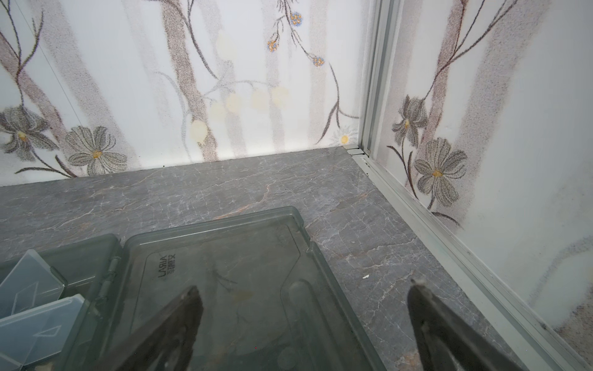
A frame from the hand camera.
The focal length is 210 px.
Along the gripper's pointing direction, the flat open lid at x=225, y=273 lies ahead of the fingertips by 10.4 cm.
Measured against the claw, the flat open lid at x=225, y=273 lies left.
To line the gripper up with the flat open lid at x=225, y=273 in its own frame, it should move 8.7 cm left and 10.5 cm down.
